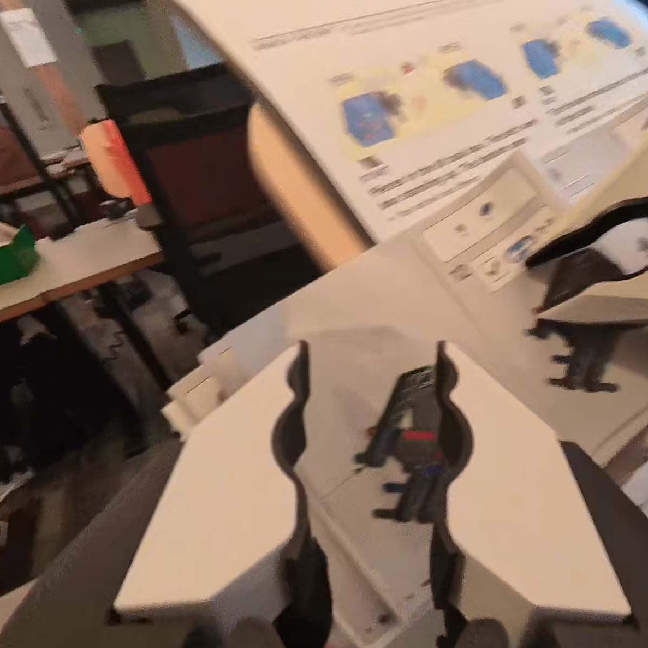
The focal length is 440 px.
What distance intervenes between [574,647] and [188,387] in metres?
0.14

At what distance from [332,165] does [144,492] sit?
15.3cm

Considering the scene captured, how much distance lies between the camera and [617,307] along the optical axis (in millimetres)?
150

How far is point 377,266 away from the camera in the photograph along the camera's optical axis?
17.2 centimetres

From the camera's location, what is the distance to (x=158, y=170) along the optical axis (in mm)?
1066

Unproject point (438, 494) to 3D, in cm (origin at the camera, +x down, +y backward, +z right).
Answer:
(6.7, -15.9, 4.5)

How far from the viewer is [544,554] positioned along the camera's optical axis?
60mm

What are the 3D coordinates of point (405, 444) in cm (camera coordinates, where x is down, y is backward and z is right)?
(4.7, -16.1, 3.2)

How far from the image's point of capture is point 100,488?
1611 millimetres

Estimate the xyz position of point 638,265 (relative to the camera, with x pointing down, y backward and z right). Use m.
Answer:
(-0.025, -0.183, 0.137)

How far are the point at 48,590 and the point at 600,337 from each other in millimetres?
184

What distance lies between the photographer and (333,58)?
0.23 meters

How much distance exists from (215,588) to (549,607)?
48 millimetres

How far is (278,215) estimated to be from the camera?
48.87 inches

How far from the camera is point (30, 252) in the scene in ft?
5.32

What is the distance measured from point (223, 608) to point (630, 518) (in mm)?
67

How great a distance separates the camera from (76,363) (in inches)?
71.15
